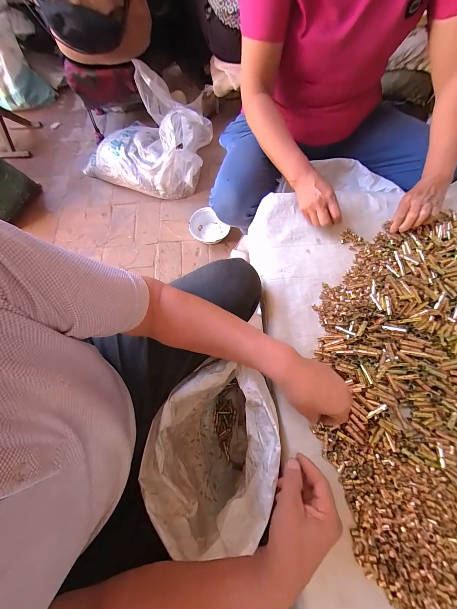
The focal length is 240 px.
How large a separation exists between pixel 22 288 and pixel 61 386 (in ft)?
0.340

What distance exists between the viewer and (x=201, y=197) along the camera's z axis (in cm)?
114.3

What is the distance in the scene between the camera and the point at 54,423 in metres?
0.238

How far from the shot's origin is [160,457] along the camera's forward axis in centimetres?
43.4

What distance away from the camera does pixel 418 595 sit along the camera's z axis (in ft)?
1.126

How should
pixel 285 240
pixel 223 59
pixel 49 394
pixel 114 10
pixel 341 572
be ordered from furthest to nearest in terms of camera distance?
pixel 223 59 → pixel 114 10 → pixel 285 240 → pixel 341 572 → pixel 49 394

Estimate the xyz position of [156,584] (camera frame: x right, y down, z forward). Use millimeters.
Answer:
(-89, 345, 293)

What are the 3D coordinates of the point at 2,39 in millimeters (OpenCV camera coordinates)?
(-992, -1162, 1043)

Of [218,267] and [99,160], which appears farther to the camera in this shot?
[99,160]

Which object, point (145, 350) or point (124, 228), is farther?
point (124, 228)

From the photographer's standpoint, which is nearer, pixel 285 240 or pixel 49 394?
pixel 49 394

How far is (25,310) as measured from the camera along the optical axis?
0.671 feet

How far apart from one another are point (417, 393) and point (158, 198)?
3.733 feet

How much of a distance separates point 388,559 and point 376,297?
0.426 metres

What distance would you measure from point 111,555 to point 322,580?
13.03 inches

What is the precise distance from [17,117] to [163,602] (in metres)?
1.843

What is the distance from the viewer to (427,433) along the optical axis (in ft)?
1.394

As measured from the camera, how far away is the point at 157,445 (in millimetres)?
436

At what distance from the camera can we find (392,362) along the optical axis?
0.438 meters

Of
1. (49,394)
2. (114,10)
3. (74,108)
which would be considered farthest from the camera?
(74,108)

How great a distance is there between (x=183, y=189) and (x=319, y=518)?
46.67 inches

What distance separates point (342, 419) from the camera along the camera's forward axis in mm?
346

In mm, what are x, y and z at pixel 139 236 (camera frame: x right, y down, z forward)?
(-383, -296, 1028)
